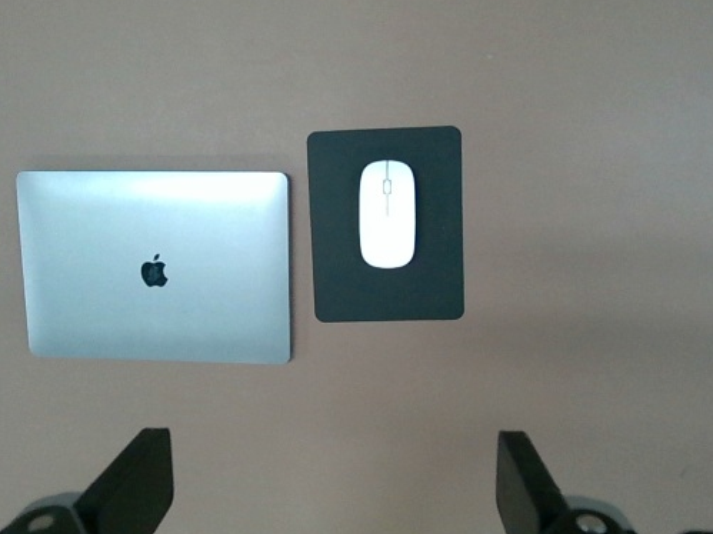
pre-approach fingertip alignment for the white mouse: Right 2.9cm and up 9.8cm
forward gap from the jaw tips along the gripper's axis to the white mouse: 42.4cm
